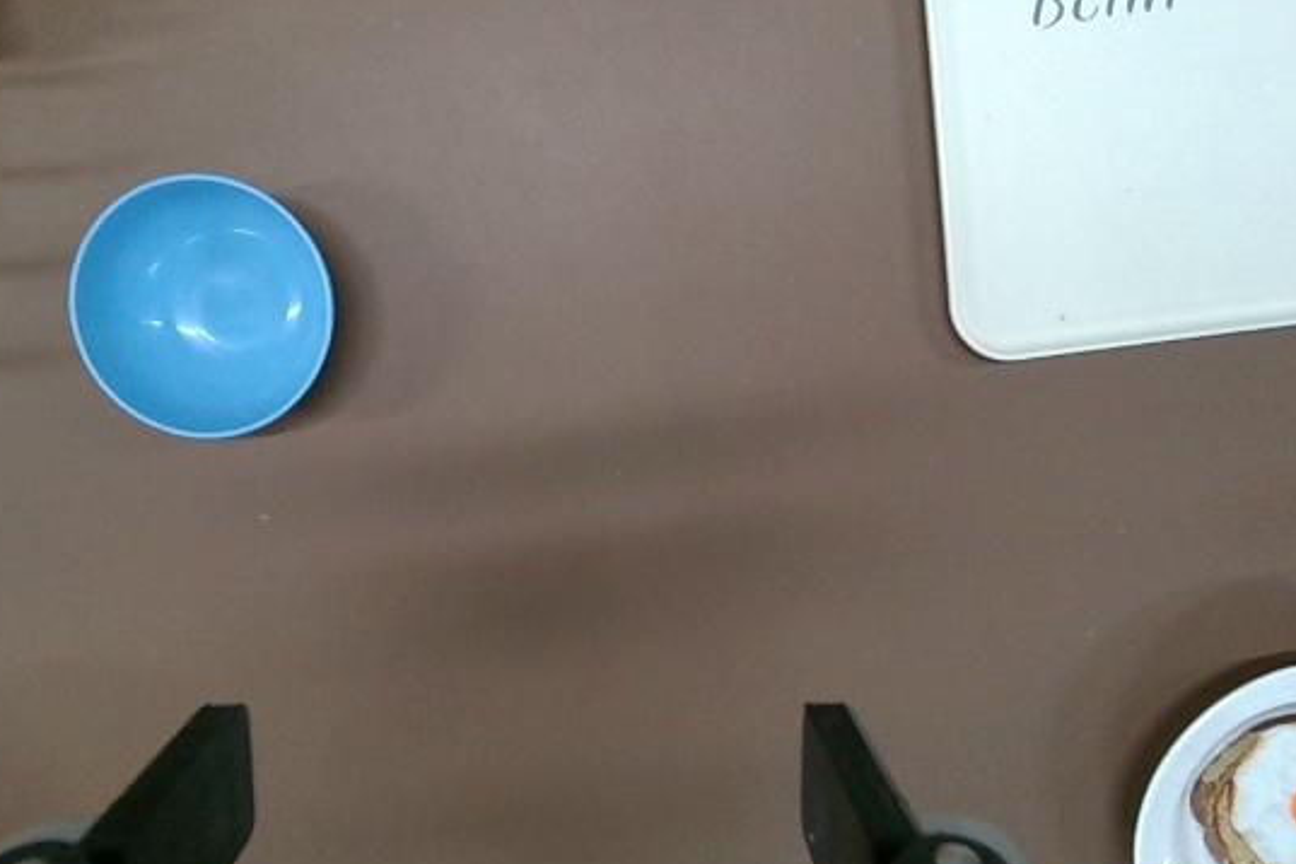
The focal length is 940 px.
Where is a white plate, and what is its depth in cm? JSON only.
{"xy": [1142, 3], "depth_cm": 50.3}
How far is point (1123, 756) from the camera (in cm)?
55.8
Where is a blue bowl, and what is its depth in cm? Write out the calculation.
Pixel: (203, 300)
Endpoints: (202, 174), (202, 435)
Span in the image = 435 - 174 = 261 px
Physical span ≈ 13.7 cm
Distance from the camera = focal length * physical span / span in the image = 940 * 13.7 / 261 = 49.3 cm
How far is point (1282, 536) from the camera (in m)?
0.541
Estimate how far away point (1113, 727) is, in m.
0.556
